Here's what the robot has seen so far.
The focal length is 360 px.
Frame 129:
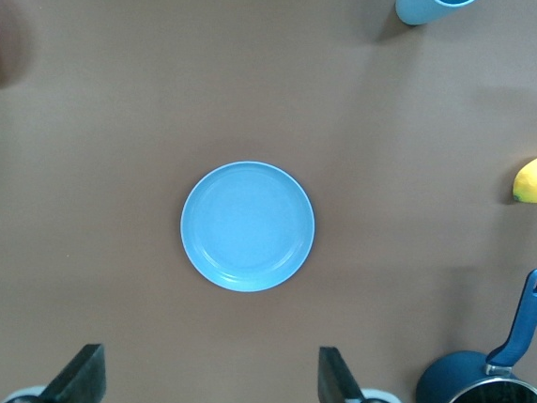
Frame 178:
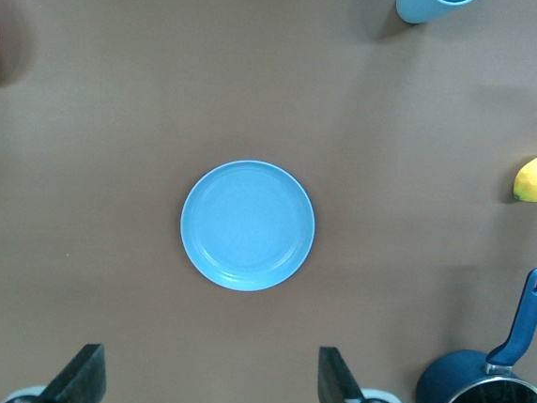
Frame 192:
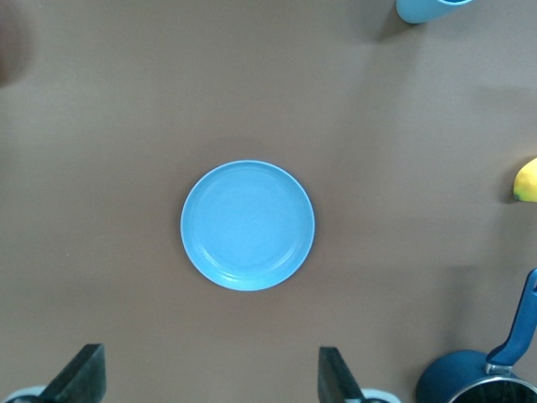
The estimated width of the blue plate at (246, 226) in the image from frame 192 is 19.9 cm.
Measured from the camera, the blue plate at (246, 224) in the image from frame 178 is 55.3 cm away.
